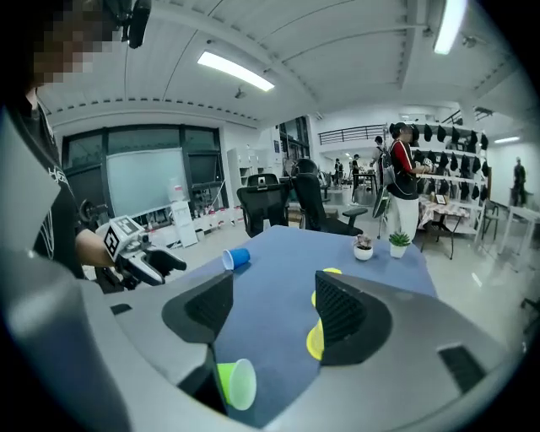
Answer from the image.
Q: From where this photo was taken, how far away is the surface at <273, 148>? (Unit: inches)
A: I'd say 169.4 in.
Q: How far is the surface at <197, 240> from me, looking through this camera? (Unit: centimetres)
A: 233.0 cm, roughly.
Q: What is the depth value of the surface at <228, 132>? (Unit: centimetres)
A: About 288.9 cm.
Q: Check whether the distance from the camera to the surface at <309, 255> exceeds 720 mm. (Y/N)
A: N.
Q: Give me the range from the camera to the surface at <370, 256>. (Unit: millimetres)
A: Looks like 334 mm.
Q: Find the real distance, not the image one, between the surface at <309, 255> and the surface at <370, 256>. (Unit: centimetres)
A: Just about 20.7 cm.
